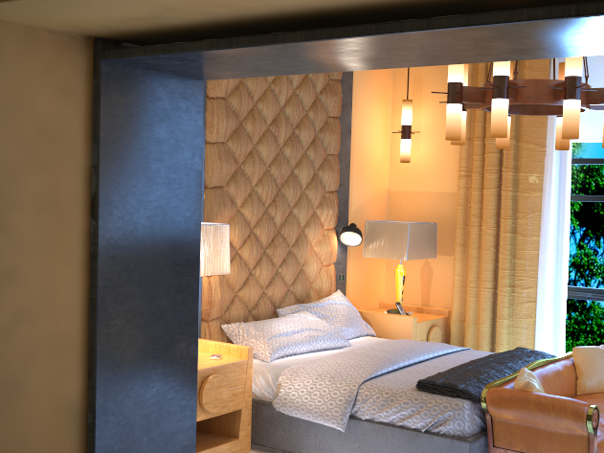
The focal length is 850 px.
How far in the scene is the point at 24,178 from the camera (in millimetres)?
3219

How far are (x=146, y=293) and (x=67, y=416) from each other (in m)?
0.59

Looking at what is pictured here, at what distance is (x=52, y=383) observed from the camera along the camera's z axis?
11.0 feet

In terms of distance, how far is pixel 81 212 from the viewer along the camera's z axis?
3.43 meters

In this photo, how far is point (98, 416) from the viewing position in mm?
3483

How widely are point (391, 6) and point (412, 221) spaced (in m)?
4.63

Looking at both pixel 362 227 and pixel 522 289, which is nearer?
pixel 522 289

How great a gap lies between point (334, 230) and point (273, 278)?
822 millimetres

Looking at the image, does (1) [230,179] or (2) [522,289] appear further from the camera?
(2) [522,289]

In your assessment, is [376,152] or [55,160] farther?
[376,152]

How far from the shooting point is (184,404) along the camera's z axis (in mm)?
3869

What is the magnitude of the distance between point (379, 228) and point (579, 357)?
2025 millimetres

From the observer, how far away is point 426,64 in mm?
3156

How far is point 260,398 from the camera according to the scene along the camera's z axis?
5.31 meters

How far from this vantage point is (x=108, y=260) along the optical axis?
3494mm

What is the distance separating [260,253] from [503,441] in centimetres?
231

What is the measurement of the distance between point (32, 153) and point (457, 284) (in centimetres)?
442

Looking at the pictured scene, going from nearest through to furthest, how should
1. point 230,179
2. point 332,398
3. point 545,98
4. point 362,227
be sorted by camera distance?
point 545,98 → point 332,398 → point 230,179 → point 362,227

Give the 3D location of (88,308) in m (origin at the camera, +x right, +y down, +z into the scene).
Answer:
(-0.85, 0.33, 3.48)

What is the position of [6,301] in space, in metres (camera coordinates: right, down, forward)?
(-1.07, 0.27, 3.18)

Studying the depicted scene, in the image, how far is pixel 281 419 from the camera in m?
5.16

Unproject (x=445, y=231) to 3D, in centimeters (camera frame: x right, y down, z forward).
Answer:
(123, 4, 723)

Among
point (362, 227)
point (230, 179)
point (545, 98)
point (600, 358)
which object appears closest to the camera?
point (545, 98)
